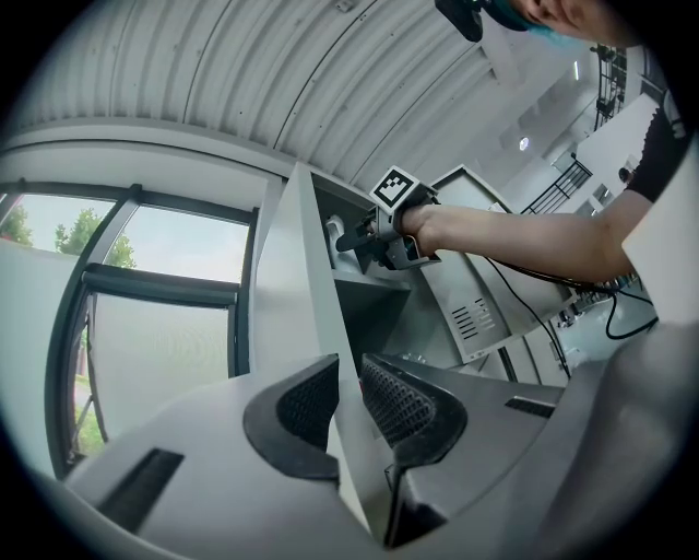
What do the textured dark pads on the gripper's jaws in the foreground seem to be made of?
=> Black rubber or plastic
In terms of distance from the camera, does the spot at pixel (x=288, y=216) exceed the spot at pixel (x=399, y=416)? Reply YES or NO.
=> YES
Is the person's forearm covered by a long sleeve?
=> No, the forearm is bare.
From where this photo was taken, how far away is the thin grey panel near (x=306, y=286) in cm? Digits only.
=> 15.6
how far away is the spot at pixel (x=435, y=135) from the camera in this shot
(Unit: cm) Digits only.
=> 115.6
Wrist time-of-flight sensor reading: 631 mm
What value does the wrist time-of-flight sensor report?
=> 631 mm
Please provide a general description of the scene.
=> The wide-angle view shows a bright indoor space with a ridged pale ceiling and dark-framed windows on the left, through which greenery is visible. A person on the right reaches toward an open cabinet with a handheld device bearing a black-and-white square marker. The dark, textured jaws of a gripper appear in the foreground.
